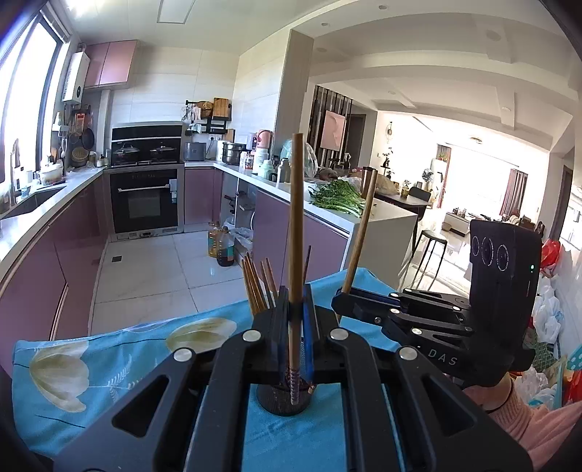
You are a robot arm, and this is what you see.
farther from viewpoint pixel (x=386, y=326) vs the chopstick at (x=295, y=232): pixel (x=386, y=326)
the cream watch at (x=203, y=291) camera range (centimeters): no cream watch in view
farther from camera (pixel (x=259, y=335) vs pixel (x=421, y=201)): pixel (x=421, y=201)
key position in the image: not in this picture
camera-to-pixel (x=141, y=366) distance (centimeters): 23.7
